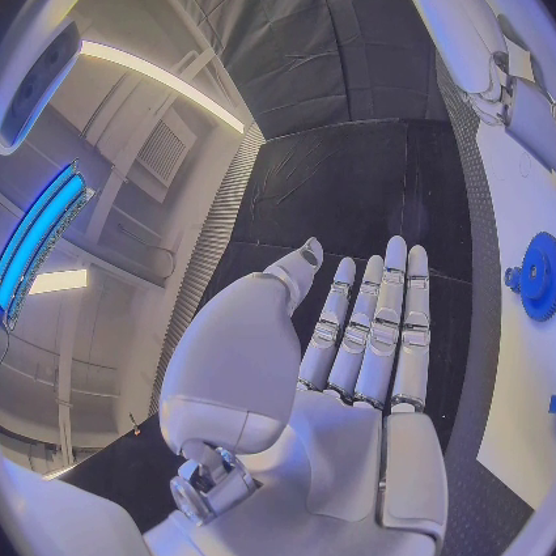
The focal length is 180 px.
depth check: the surface at (187, 279) vs the surface at (338, 90), which is farther -> The surface at (187, 279).
What distance is there between the surface at (338, 90) and the surface at (288, 104), in centimeters? No need to be exact. -> 32 centimetres.
is the camera less than 220 centimetres away from the surface at (300, 191) -> Yep.
How far away from the viewer does the surface at (446, 264) sit, in centimeters? No need to be exact. -> 47 centimetres.
I need to know: is the surface at (288, 104) nearer the camera than the surface at (225, 114) is? -> Yep.
Depth of the surface at (444, 260) from the viewer, in centimeters? No need to be exact. -> 47 centimetres.
